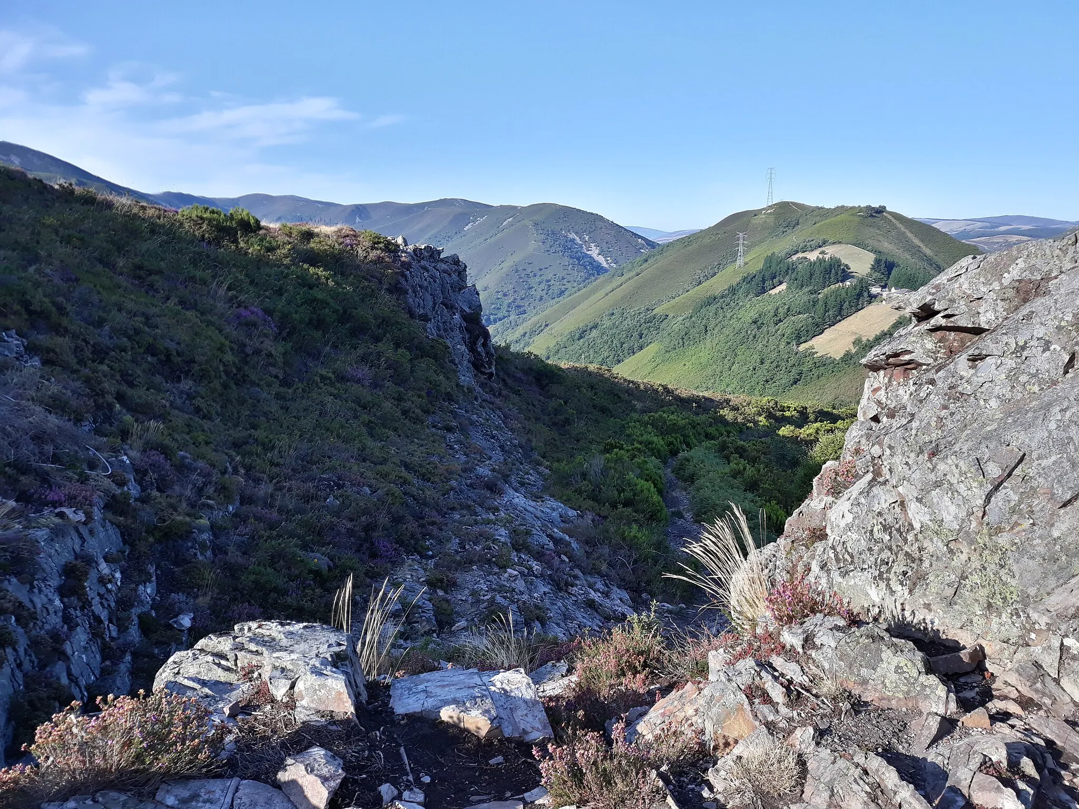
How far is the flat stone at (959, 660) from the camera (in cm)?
409.8
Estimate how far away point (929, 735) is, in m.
3.621
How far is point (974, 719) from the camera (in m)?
3.643
